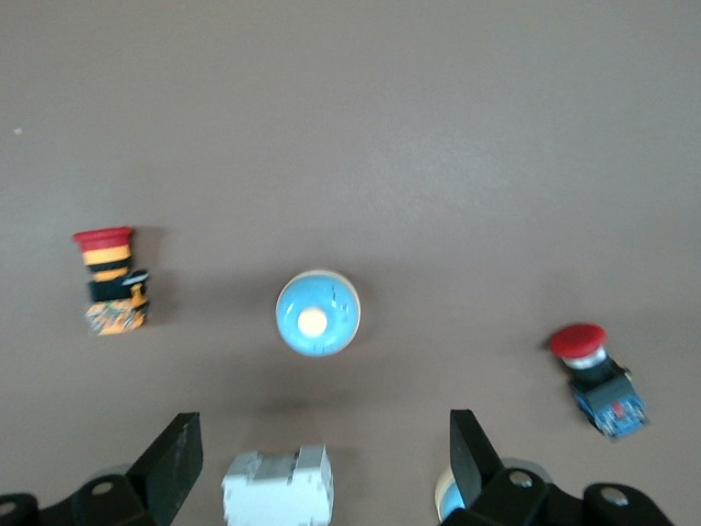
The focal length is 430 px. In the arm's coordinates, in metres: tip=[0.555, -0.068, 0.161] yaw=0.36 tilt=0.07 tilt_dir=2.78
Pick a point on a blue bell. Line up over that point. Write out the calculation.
Blue bell: at (317, 315)
Going straight down, the gripper lands at: (345, 335)
Offset right in the picture ≈ -0.020 m
Offset up in the picture ≈ 0.016 m
Picture right, in the arm's axes = (cos(yaw), sin(yaw)) = (cos(0.36), sin(0.36)) = (0.936, 0.352)
Picture up, in the arm's axes = (-sin(yaw), cos(yaw)) = (-0.352, 0.936)
Move = offset right * picture right + offset up * picture up = -0.020 * (0.936, 0.352) + 0.016 * (-0.352, 0.936) = (-0.024, 0.008) m
Goal = tip + move = (0.555, -0.068) + (-0.024, 0.008) = (0.531, -0.060) m
Length of the move = sqrt((-0.024)^2 + 0.008^2) = 0.025 m
Lined up before the move (within 0.02 m)? 0.025 >= 0.02, so no
